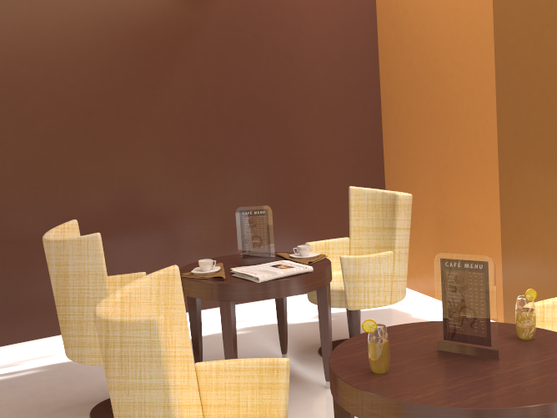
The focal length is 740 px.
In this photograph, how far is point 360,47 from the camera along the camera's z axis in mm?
5931

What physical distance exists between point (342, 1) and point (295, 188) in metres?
1.53

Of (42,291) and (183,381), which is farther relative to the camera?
(42,291)

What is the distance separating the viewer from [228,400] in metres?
2.53

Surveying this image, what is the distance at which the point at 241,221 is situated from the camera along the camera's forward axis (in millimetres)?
4221

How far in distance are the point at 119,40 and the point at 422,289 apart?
2.92 m

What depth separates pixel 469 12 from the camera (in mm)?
4781

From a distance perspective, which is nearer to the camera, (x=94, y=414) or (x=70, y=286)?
(x=70, y=286)

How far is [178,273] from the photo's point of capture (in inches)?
98.1

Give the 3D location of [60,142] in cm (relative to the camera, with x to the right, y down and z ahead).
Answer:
(-151, -46, 506)

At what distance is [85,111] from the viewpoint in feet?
16.8

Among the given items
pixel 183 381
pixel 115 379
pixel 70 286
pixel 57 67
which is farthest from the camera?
pixel 57 67

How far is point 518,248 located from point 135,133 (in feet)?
8.91

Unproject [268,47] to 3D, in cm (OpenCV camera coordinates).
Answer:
(-7, -124, 566)

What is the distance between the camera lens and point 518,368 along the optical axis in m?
2.30

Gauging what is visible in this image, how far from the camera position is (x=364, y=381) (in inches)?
89.0

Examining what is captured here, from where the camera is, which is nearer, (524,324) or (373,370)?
(373,370)

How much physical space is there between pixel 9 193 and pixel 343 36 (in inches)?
111

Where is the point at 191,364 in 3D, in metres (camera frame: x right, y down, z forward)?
(-0.29, 0.52, 2.50)

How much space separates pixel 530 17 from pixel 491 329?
249 centimetres

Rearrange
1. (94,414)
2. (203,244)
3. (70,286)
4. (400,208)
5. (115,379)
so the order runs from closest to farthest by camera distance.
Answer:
(115,379) < (70,286) < (94,414) < (400,208) < (203,244)

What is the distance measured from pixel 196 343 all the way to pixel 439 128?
2.29 metres

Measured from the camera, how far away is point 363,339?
2692 millimetres
